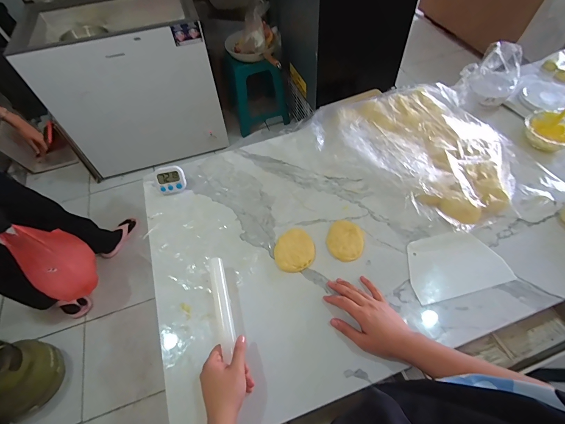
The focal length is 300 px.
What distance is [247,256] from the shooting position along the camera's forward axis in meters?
0.60

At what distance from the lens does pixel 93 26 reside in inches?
57.66

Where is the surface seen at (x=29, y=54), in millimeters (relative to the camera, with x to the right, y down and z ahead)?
(-1018, -637, 1195)

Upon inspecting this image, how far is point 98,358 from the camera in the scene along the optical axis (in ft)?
4.08

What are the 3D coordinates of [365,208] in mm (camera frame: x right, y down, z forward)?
(180, -8, 642)

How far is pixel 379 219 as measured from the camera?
0.63 metres

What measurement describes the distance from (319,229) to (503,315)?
350 mm

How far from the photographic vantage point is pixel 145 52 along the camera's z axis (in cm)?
133.2

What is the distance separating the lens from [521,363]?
0.66m

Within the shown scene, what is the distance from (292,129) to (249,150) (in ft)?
0.44

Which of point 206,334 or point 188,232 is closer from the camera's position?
point 206,334

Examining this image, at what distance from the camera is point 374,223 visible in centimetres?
62.2

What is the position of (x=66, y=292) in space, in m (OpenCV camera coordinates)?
(-0.817, 0.305, 1.123)

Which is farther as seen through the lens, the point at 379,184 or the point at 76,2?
the point at 76,2

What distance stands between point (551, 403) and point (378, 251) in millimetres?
377

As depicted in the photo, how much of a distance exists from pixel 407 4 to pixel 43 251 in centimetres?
173.7

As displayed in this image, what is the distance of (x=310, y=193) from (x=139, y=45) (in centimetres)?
115.5

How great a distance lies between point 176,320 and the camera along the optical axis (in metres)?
0.54

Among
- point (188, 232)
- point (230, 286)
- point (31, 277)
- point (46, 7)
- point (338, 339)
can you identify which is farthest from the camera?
point (46, 7)

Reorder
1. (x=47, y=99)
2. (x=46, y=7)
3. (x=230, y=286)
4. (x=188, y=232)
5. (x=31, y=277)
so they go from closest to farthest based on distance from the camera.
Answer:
1. (x=230, y=286)
2. (x=188, y=232)
3. (x=31, y=277)
4. (x=47, y=99)
5. (x=46, y=7)

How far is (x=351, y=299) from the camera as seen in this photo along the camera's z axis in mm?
509

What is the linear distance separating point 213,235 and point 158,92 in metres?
1.18
